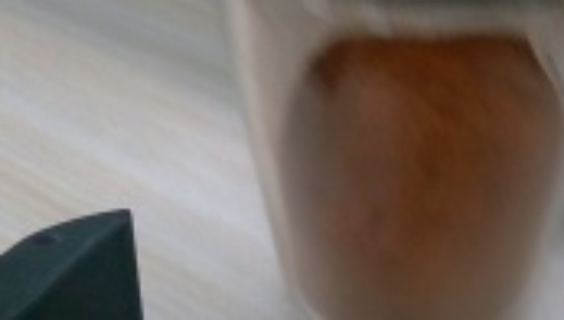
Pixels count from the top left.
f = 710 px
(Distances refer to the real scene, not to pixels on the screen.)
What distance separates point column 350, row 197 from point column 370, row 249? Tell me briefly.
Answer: Straight line: 16 mm.
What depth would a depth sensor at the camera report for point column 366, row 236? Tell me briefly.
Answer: It's 144 mm away.
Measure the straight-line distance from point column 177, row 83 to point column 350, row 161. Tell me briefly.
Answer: It's about 138 mm.
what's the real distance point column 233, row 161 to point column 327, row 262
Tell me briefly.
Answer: Around 81 mm.
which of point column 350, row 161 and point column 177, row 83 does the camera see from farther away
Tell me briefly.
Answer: Point column 177, row 83 is further.
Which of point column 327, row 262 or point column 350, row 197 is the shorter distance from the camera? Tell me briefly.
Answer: Point column 350, row 197 is in front.
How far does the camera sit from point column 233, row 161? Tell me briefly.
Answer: It's 233 mm away.
